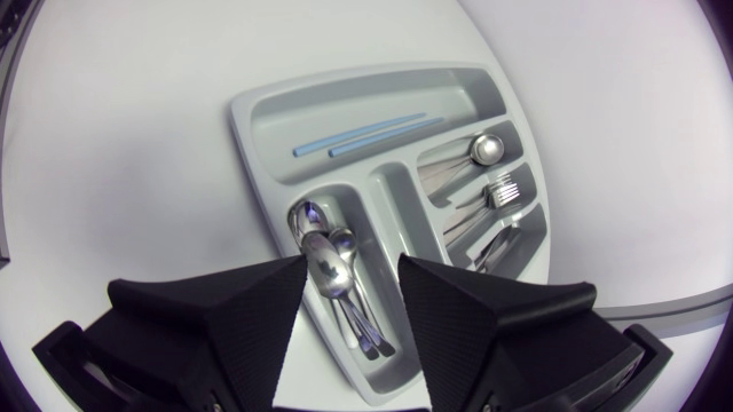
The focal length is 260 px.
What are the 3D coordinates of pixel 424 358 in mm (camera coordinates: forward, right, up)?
(88, 28, -68)

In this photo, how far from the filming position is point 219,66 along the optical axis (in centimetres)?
19.9

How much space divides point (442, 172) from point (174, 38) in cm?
33.5

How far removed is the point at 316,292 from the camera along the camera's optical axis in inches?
6.92

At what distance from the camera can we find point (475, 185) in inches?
11.59

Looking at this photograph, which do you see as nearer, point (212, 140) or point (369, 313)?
point (212, 140)

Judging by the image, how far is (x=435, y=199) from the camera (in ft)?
0.875

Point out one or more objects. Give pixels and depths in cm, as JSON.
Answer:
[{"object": "spoons", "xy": [330, 254], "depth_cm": 19.6}, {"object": "drawer organizer", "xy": [258, 115], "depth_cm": 19.4}]

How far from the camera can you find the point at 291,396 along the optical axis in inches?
6.68

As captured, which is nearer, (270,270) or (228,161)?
(270,270)

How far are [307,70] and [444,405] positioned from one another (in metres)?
0.281

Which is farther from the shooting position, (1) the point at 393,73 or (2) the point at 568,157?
(2) the point at 568,157

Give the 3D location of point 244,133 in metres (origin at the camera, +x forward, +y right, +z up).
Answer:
(0.172, -0.080, 0.043)

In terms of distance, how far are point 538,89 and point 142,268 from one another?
2.405 feet

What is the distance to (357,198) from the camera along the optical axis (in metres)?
0.198

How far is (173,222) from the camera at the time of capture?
161 millimetres

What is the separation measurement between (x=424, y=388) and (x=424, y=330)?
0.763 feet

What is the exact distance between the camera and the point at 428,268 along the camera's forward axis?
0.089 m
